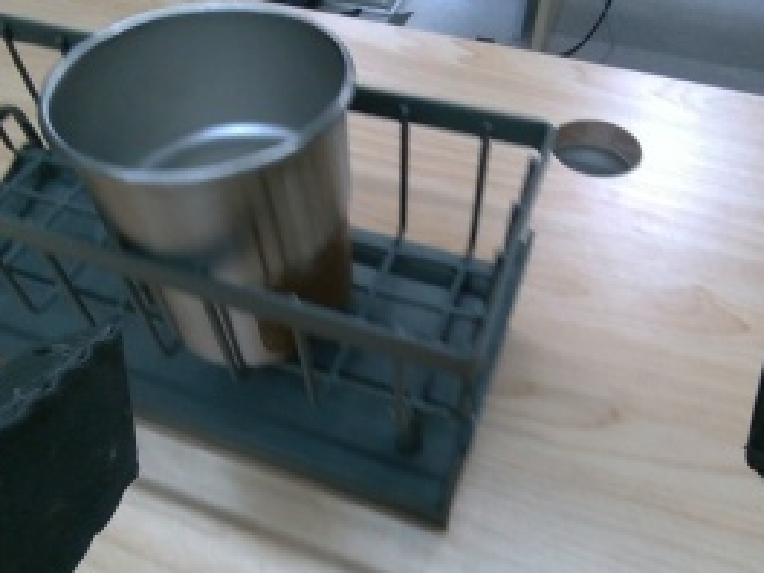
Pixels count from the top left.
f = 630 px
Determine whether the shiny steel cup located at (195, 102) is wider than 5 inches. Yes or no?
No
